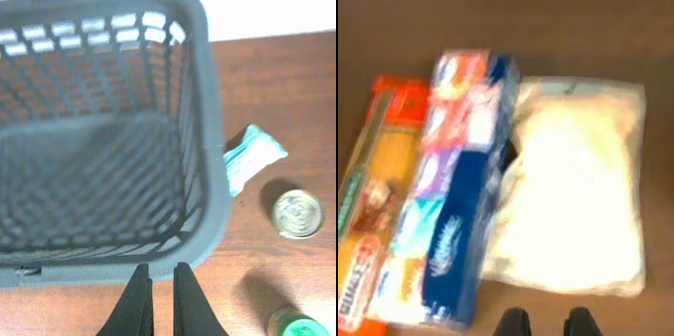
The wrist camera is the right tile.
The estimated depth of pixel (549, 107) from the camera is 19.0 in.
The white bag located at (573, 191) is at a depth of 17.1 in.
By my estimate, pixel (512, 85) is 19.0 in from the camera.
